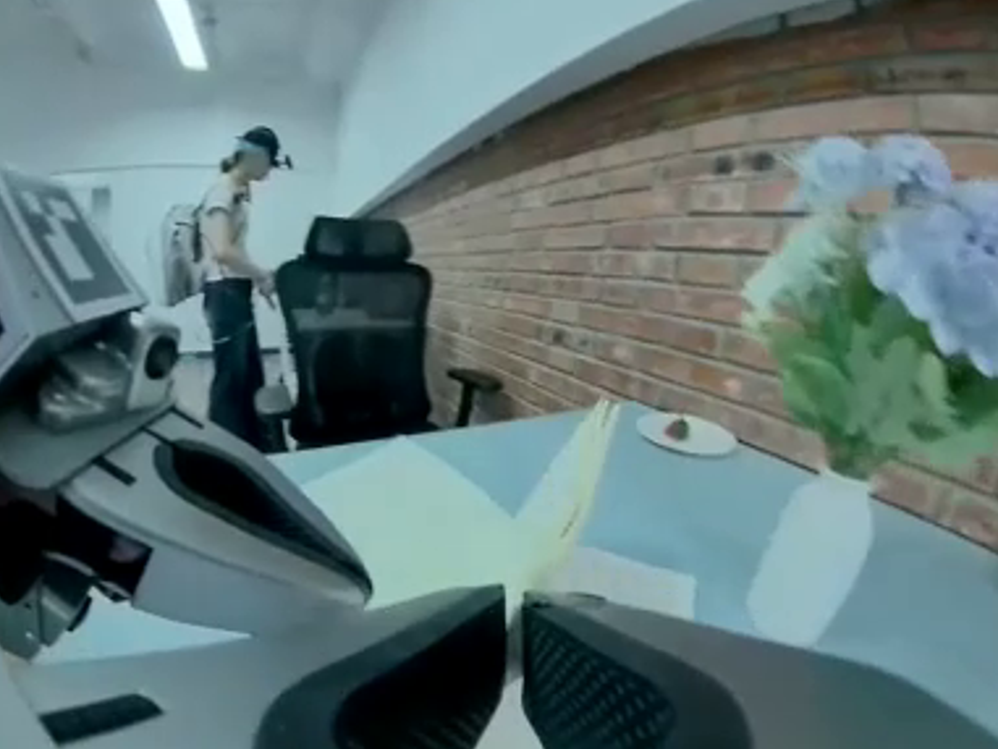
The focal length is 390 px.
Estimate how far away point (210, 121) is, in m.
2.792
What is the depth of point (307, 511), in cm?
14.5
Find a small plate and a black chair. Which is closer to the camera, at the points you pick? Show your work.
Small plate: pixel (687, 430), depth ≈ 55.2 cm
Black chair: pixel (357, 347), depth ≈ 118.8 cm
Comparison: 55.2 < 118.8
Answer: small plate
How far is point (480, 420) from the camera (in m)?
1.329
